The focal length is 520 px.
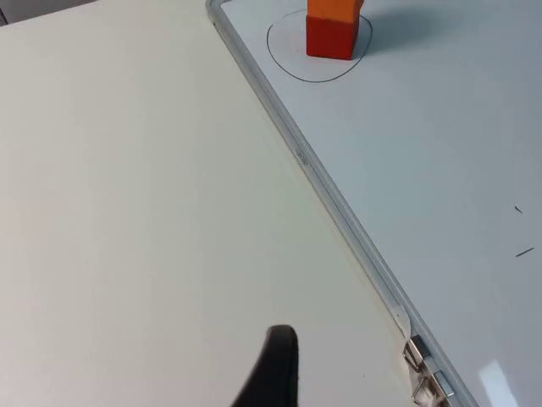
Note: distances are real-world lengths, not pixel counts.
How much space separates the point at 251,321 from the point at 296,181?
14.7 cm

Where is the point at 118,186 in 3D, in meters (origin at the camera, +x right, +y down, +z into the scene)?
(-0.148, -0.026, 0.499)

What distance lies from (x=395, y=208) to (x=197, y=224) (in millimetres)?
176

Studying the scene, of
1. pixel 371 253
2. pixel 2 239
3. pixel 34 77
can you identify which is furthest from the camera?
pixel 34 77

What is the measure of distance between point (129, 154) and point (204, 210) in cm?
10.9

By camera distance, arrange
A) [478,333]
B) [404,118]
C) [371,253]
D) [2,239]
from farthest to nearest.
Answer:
[404,118] > [2,239] > [371,253] > [478,333]

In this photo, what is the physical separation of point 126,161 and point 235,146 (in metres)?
0.109

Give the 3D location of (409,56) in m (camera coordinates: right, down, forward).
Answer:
(0.150, -0.173, 0.578)

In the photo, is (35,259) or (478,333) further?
(35,259)

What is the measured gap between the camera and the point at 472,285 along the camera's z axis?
413 mm

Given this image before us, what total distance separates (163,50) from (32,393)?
40.4cm

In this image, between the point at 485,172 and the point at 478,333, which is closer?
the point at 478,333

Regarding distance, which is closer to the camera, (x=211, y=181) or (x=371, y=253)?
(x=371, y=253)

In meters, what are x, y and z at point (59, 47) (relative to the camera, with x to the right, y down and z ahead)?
(-0.260, -0.200, 0.636)

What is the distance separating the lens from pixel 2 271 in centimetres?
45.0

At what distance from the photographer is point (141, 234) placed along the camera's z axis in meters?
0.464

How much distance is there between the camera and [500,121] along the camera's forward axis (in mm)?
513

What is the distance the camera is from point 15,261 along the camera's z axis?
17.93 inches

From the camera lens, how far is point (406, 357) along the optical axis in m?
0.383

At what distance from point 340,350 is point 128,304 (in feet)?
0.570

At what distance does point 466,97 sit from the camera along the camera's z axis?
0.534 m

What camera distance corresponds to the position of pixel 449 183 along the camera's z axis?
0.472m

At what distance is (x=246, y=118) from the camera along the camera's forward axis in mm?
544
